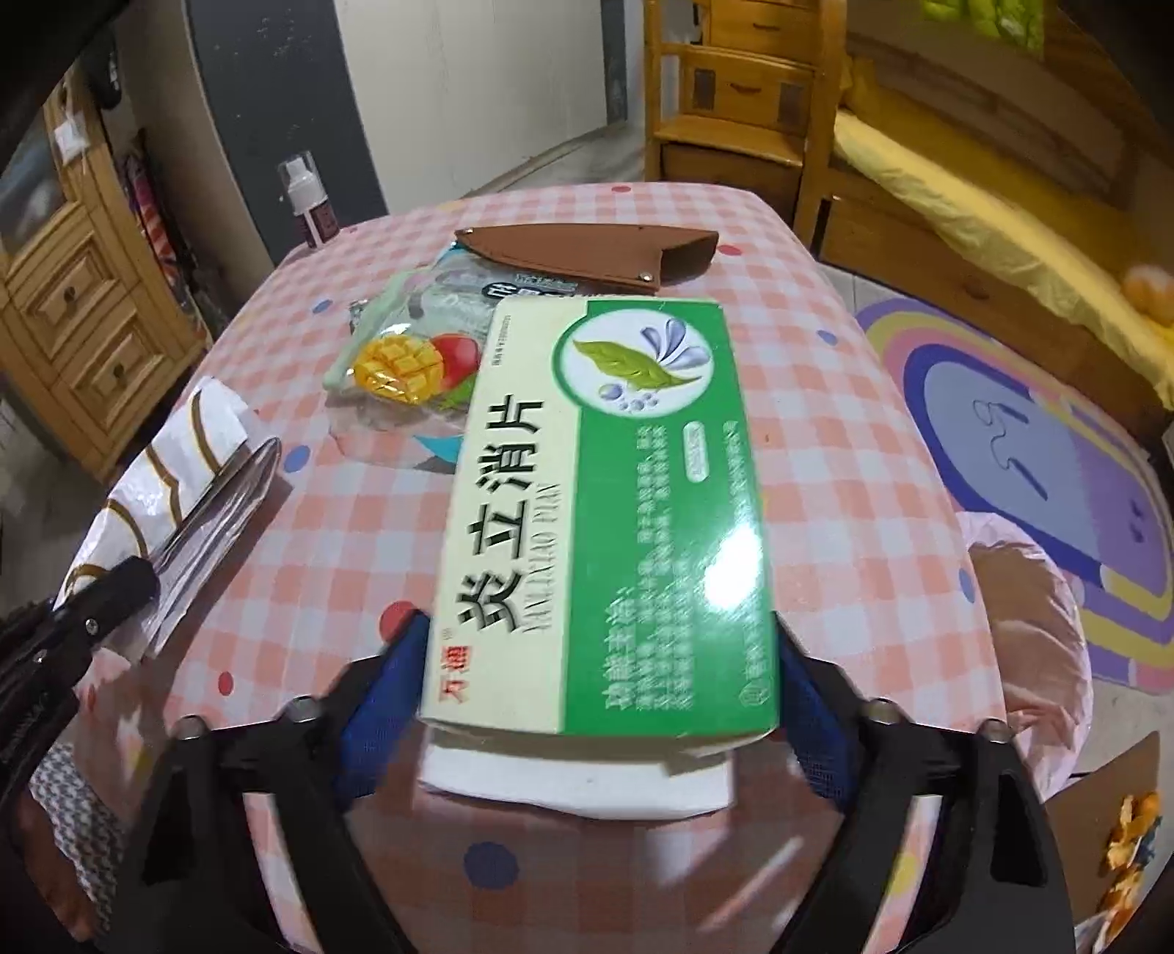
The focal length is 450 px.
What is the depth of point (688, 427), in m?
0.120
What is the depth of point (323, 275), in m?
0.271
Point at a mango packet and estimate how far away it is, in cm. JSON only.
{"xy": [412, 353], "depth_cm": 17.2}
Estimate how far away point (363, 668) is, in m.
0.082
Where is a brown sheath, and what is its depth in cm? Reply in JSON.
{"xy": [588, 254], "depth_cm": 20.2}
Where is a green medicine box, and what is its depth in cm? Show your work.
Pixel: (610, 500)
Opposite edges: (447, 514), (762, 518)
Span in the image = √((762 − 447)² + (518 − 514)²) = 315 px
Actual span ≈ 8.0 cm
Depth = focal length × actual span ÷ span in the image = 450 × 8.0 ÷ 315 = 11.4 cm
